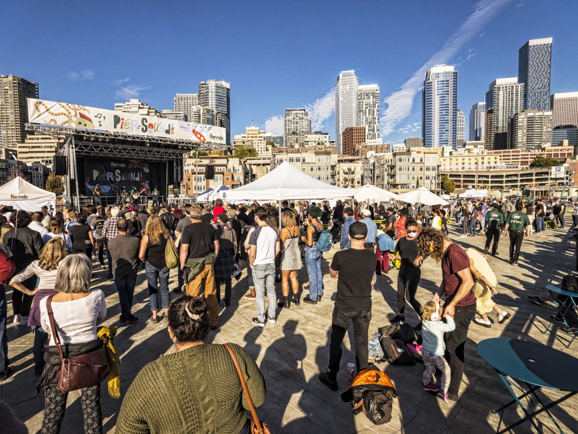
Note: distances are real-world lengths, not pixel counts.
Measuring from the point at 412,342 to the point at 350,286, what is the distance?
73.2 inches

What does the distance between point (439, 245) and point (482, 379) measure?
1.75m

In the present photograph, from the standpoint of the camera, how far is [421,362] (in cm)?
422

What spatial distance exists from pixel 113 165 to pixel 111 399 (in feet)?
90.7

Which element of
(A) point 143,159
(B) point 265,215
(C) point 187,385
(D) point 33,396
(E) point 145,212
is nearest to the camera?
(C) point 187,385

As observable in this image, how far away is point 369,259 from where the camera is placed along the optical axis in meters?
3.40

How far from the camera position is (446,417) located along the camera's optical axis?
312cm

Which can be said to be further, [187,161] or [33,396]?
[187,161]

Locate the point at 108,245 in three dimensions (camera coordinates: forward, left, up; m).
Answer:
(5.00, 3.00, -0.47)

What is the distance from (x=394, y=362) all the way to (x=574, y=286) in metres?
3.34

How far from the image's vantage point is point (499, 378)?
12.3ft

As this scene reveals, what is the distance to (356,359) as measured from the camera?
141 inches

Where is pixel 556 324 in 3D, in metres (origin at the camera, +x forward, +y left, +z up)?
(5.35, -4.62, -1.85)

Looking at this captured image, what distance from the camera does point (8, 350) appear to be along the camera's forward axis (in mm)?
4428

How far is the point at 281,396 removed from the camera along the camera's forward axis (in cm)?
343

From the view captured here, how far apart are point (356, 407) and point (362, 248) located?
64.3 inches

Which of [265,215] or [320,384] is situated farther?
[265,215]

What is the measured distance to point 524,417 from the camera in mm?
2973

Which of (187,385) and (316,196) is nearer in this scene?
(187,385)

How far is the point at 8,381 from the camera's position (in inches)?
146

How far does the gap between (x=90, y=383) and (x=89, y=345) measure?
0.96ft

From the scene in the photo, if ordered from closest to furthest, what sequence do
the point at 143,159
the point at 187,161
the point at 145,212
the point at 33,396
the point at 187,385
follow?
the point at 187,385 → the point at 33,396 → the point at 145,212 → the point at 143,159 → the point at 187,161

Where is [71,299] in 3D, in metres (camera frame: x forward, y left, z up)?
(2.49, 1.81, -0.68)
